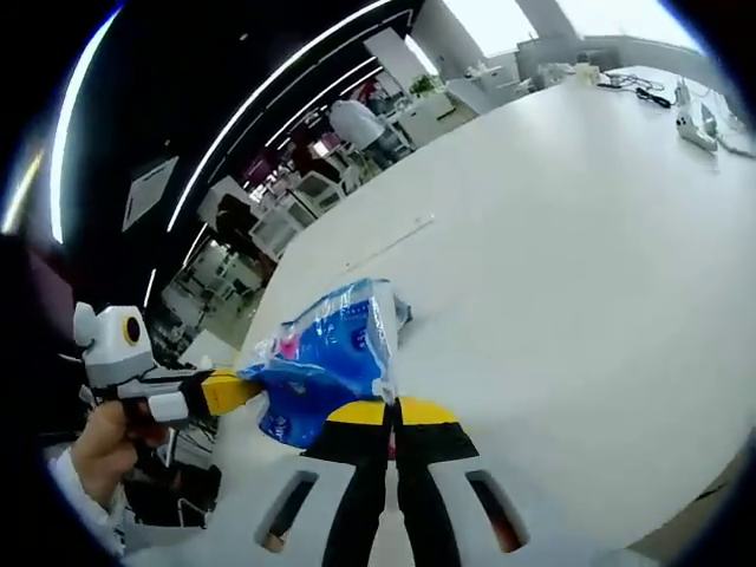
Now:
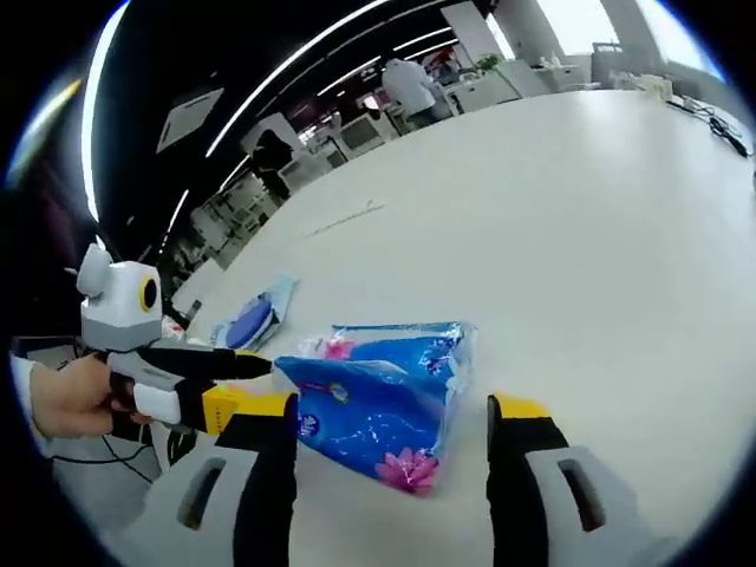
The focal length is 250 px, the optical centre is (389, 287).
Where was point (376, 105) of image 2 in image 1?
[325, 149]
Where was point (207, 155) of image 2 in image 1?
[168, 229]
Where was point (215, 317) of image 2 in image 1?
hidden
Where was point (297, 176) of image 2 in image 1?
[266, 234]
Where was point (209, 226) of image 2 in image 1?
[181, 303]
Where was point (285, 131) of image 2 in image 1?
[239, 192]
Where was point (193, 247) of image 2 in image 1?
[171, 327]
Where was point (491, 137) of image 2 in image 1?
[485, 155]
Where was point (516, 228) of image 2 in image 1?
[552, 209]
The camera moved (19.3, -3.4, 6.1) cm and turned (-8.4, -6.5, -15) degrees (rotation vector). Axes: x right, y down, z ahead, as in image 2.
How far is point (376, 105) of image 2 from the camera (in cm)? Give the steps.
Same point in image 1: (325, 149)
Lens distortion: too large to triangulate
Depth ≈ 261.2 cm
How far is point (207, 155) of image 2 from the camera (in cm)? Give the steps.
Same point in image 1: (168, 229)
Lens distortion: too large to triangulate
Depth ≈ 373.8 cm
